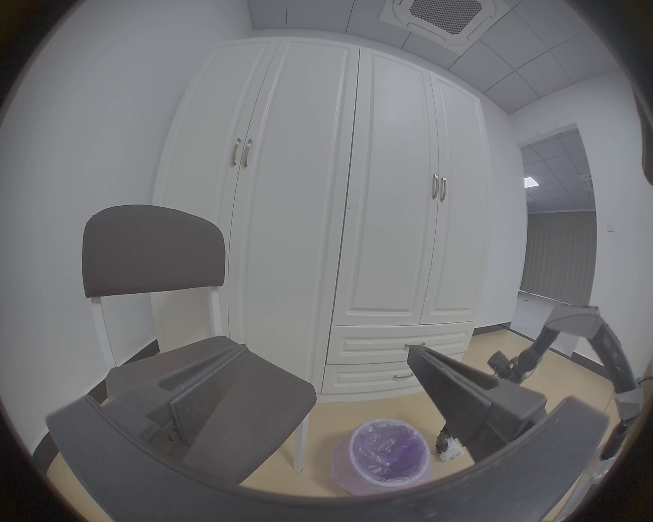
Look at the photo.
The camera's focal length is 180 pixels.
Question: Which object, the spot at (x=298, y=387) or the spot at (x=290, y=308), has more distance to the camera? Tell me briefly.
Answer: The spot at (x=290, y=308) sits farther back.

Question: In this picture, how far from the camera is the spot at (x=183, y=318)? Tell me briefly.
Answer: Roughly 589 mm.

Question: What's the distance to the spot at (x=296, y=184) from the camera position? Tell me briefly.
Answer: Close to 586 mm.

